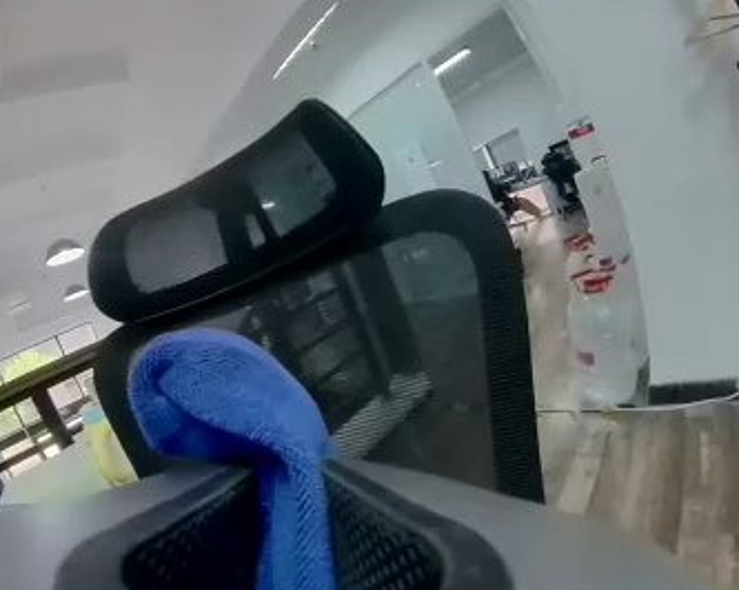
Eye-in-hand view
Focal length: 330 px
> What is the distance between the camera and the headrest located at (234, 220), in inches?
13.7 in
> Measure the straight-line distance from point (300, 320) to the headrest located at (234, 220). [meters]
0.136 m
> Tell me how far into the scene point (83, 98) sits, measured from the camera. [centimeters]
242.0 cm
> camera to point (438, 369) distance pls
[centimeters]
35.1 cm
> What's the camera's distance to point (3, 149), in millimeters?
2096 mm
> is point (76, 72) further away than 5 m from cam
nope
